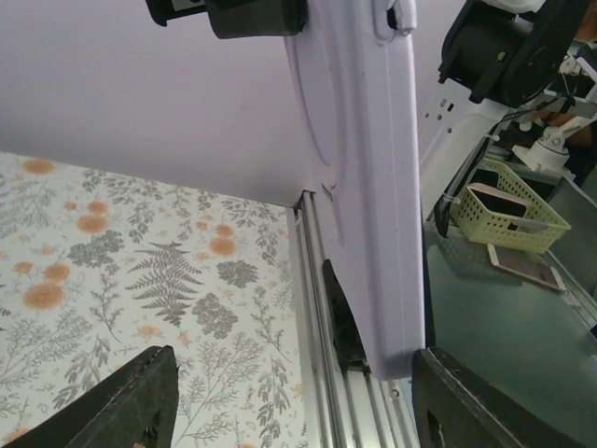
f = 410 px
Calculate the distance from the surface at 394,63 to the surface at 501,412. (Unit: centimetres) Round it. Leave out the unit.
6

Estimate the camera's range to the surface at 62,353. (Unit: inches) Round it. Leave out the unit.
17

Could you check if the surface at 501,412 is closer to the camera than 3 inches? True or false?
true

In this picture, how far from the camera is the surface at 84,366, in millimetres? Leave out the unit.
421

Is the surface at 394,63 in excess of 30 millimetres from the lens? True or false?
true

